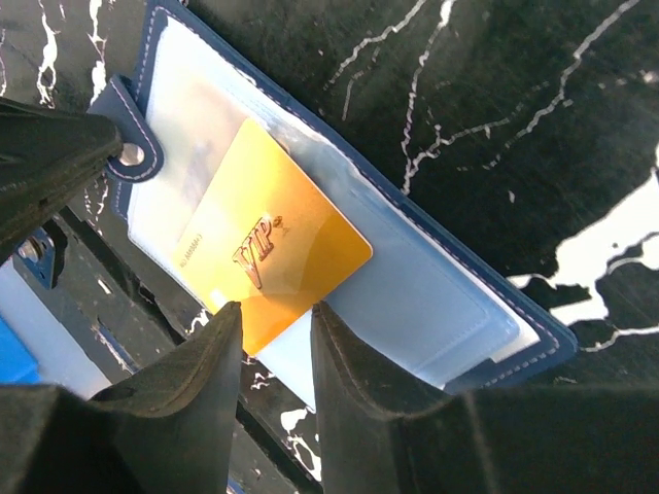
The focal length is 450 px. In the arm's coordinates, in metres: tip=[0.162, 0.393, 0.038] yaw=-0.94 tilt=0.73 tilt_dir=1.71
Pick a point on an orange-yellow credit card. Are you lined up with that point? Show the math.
Orange-yellow credit card: pixel (272, 247)
Where the gripper would land if lowered straight down: (282, 285)
Error right in the picture ≈ -0.005 m
Error up in the picture ≈ 0.014 m
Picture right, in the arm's axes = (cos(yaw), sin(yaw)) = (cos(-0.94), sin(-0.94)) = (0.590, -0.808)
Picture up, in the arm's axes = (-sin(yaw), cos(yaw)) = (0.808, 0.590)
Move = error right × picture right + error up × picture up = -0.005 × (0.590, -0.808) + 0.014 × (0.808, 0.590) = (0.008, 0.012) m
Target = tip + move = (0.162, 0.393) + (0.008, 0.012) = (0.170, 0.405) m
Distance to move = √(0.008² + 0.012²) = 0.014 m
Lined up (within 0.02 m)? 0.014 < 0.02, so yes
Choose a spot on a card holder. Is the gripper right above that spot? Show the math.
Card holder: pixel (423, 303)
Where the gripper would land if lowered straight down: (282, 285)
Error right in the picture ≈ 0.048 m
Error up in the picture ≈ 0.011 m (as if seen from straight overhead; perspective puts the point's pixel below the landing spot)
Picture right, in the arm's axes = (cos(yaw), sin(yaw)) = (cos(-0.94), sin(-0.94)) = (0.590, -0.808)
Picture up, in the arm's axes = (-sin(yaw), cos(yaw)) = (0.808, 0.590)
Move = error right × picture right + error up × picture up = 0.048 × (0.590, -0.808) + 0.011 × (0.808, 0.590) = (0.037, -0.032) m
Target = tip + move = (0.162, 0.393) + (0.037, -0.032) = (0.199, 0.361) m
Distance to move = √(0.037² + (-0.032)²) = 0.049 m
Lined up (within 0.02 m)? 0.049 ≥ 0.02, so no
